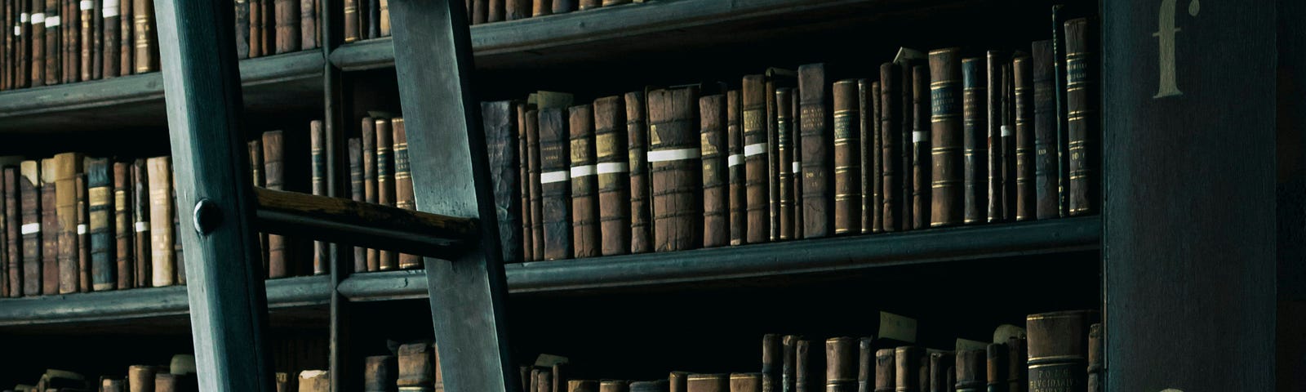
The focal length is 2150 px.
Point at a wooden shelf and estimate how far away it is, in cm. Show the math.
Position in the image: (767, 259)
Opposite edges: (339, 291), (1096, 233)
Span in pixels = √((1096 - 339)² + (291 - 233)²) = 759 px
Actual span ≈ 102.0 cm
Distance = focal length · actual span / span in pixels = 2150 · 102.0 / 759 = 288.9 cm
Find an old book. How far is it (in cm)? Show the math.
Position in the image: (1081, 115)
Opposite edges: (1079, 19), (1081, 215)
Span in pixels = √((1081 - 1079)² + (215 - 19)²) = 196 px
Actual span ≈ 24.7 cm
Distance = focal length · actual span / span in pixels = 2150 · 24.7 / 196 = 270.9 cm
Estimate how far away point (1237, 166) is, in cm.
233.1
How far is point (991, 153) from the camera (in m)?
2.786
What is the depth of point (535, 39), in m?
3.025
